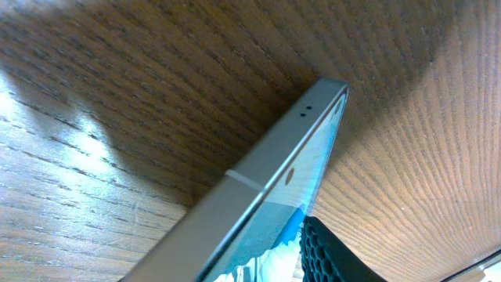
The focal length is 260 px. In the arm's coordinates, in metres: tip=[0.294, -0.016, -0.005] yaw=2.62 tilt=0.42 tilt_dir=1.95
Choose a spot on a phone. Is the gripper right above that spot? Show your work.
Phone: pixel (233, 218)
Where the gripper would land: (244, 216)
Gap right in the picture ≈ -0.011 m
Gap up in the picture ≈ 0.047 m
Picture right, in the arm's axes = (cos(yaw), sin(yaw)) = (cos(2.62), sin(2.62)) = (-0.867, 0.498)
Picture up, in the arm's axes = (-sin(yaw), cos(yaw)) = (-0.498, -0.867)
Move = gap right · picture right + gap up · picture up = -0.011 · (-0.867, 0.498) + 0.047 · (-0.498, -0.867) = (-0.014, -0.046) m
Goal = tip + move = (0.294, -0.016) + (-0.014, -0.046) = (0.280, -0.062) m
Distance to move = √((-0.014)² + (-0.046)²) = 0.048 m
Lined up (within 0.02 m)? 0.048 ≥ 0.02, so no
